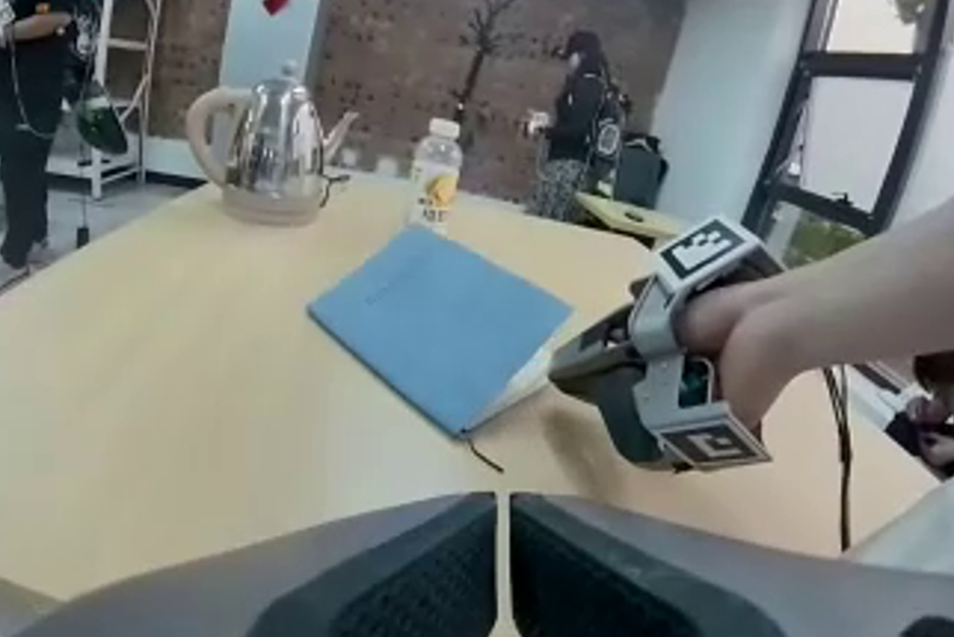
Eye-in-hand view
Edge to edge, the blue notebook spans 13.6 cm.
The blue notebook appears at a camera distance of 38.4 cm.
